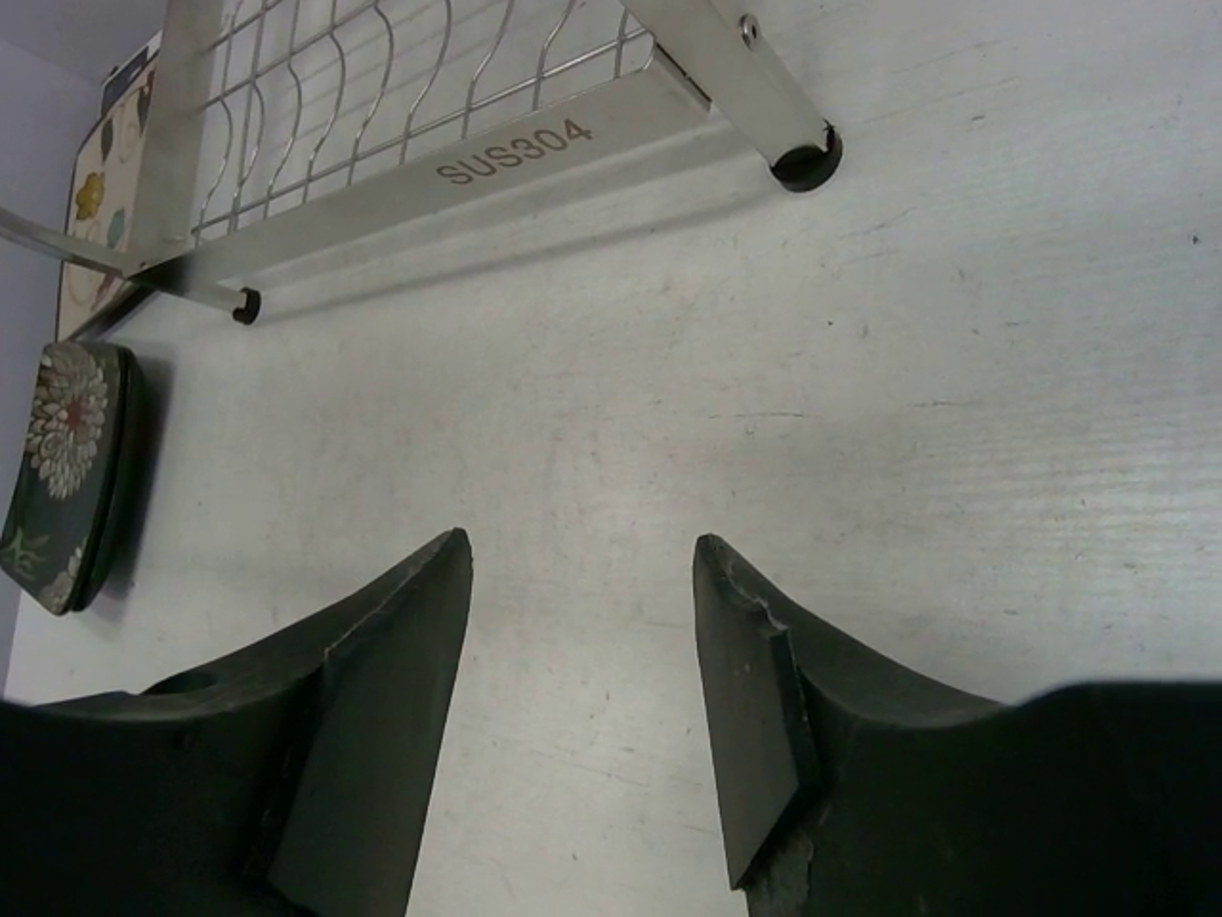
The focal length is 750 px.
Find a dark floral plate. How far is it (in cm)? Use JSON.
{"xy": [83, 434], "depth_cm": 58.2}
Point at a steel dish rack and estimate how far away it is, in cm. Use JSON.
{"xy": [316, 123], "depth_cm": 45.7}
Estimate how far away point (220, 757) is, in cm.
5.6
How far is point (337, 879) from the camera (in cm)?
8.1
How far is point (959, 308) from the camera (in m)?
0.21
